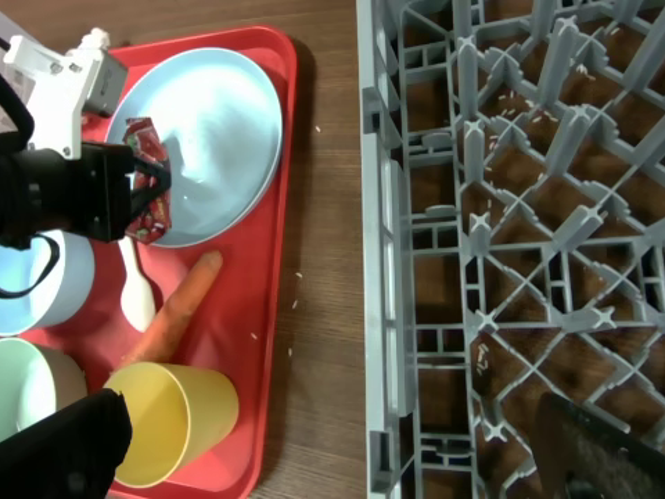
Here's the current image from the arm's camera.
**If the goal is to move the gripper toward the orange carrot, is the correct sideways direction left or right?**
left

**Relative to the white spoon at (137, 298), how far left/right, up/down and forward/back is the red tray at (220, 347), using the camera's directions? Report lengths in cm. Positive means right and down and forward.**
(7.8, 3.7, -2.4)

